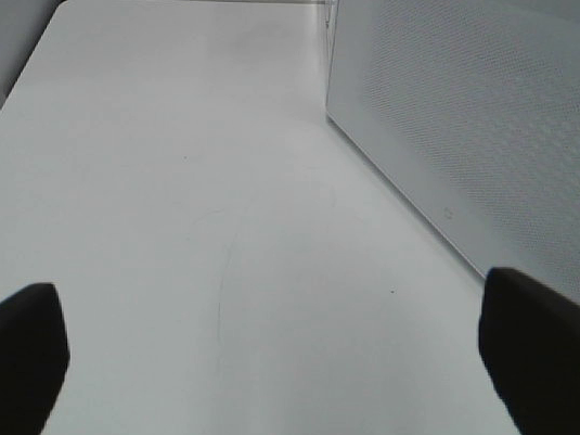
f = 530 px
* **viewer distance to pixel column 127, row 293:** 0.417 meters
* **distance camera to pixel column 399, row 239:** 0.460 meters
* **pixel column 332, row 365 camera distance:** 0.387 meters
* **nearer item, pixel column 433, row 203 vs pixel column 142, row 51:** Pixel column 433, row 203
* **estimated depth of pixel column 481, row 10:** 0.326 meters
* **viewer distance to pixel column 466, row 187:** 0.403 meters
